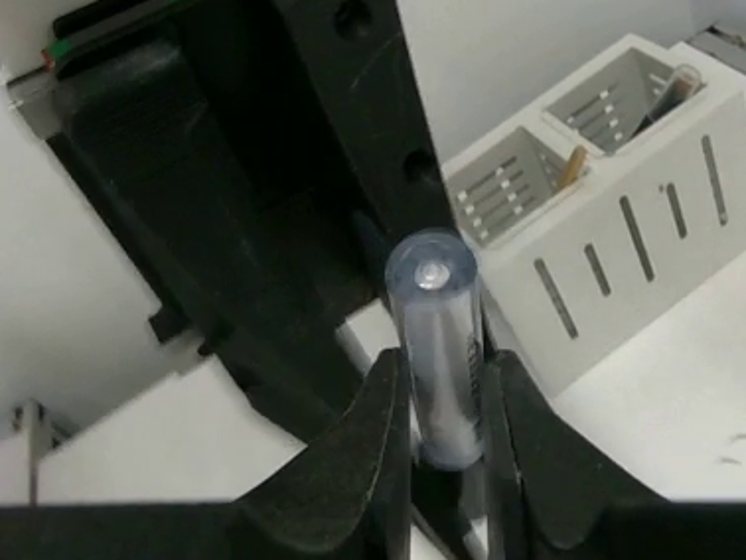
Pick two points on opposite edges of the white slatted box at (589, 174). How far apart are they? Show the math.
Real size ≈ 16.0 cm
Edges: (534, 102), (681, 296)
Apparent size = √((681 − 534)² + (296 − 102)²) = 243 px
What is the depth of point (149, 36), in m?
0.13
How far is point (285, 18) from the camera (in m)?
0.14
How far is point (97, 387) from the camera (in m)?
0.78
